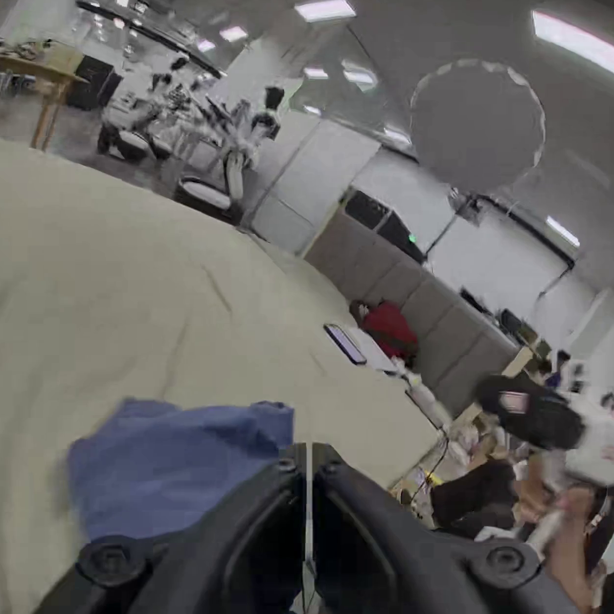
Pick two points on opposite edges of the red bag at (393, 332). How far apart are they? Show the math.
Real size ≈ 25.4 cm
Edges: (371, 308), (415, 355)
Size in pixels = √((415 - 371)² + (355 - 308)²) = 64 px
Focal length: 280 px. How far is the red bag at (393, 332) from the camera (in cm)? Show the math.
Depth = focal length × real size / size in pixels = 280 × 25.4 / 64 = 111.1 cm
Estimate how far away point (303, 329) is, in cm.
73.1
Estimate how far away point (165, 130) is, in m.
3.457
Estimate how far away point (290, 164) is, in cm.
319.3
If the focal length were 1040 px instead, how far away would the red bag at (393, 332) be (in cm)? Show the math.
Depth = focal length × real size / size in pixels = 1040 × 25.4 / 64 = 412.8 cm
